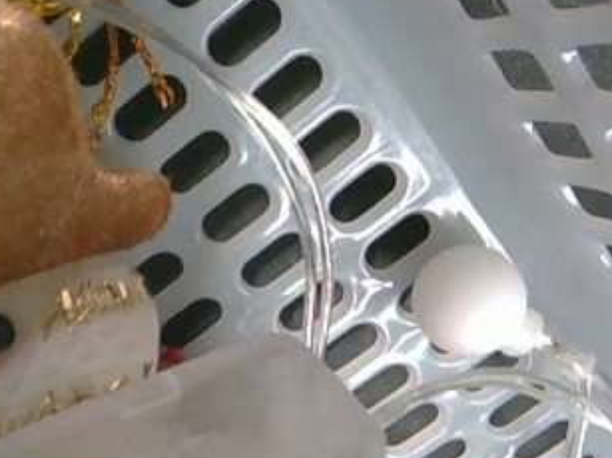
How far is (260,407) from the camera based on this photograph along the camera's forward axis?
0.274 feet

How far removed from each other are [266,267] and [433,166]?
0.028 m

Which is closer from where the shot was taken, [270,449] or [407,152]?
[270,449]

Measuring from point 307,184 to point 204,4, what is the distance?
1.10 inches

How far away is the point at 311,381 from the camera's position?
0.086 metres

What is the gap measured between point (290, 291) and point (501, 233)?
0.032 meters

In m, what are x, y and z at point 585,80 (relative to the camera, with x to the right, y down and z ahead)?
(0.029, -0.015, 0.087)

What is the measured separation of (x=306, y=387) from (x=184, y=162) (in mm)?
38

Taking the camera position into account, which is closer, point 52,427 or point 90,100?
point 52,427

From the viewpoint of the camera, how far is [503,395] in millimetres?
131

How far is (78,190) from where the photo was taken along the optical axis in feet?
0.277

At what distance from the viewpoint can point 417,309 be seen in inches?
4.55

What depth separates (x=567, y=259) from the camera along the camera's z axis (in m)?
0.116

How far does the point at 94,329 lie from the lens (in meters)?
0.091

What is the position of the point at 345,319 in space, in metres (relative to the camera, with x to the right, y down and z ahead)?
(0.006, 0.014, 0.120)

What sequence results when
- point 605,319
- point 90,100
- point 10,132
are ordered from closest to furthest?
point 10,132
point 90,100
point 605,319

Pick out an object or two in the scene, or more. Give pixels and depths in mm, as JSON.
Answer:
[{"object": "white bead", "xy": [469, 299], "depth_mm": 111}]

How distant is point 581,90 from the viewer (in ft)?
0.290
